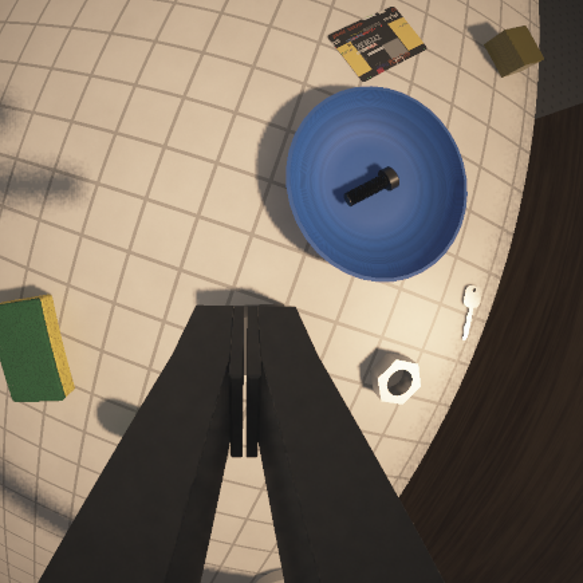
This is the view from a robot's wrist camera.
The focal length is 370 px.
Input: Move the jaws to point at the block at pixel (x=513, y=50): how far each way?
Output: Right by 0.254 m, then up by 0.155 m.
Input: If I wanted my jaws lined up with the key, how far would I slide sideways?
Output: Right by 0.208 m.
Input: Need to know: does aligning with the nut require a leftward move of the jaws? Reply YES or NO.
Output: NO.
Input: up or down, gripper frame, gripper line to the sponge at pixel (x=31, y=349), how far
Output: Down by 0.112 m.
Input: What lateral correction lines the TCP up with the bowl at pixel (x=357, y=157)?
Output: Right by 0.090 m.
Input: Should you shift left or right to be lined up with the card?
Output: Right.
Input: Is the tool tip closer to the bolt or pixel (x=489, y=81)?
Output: The bolt.
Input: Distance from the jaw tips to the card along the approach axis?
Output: 0.254 m.
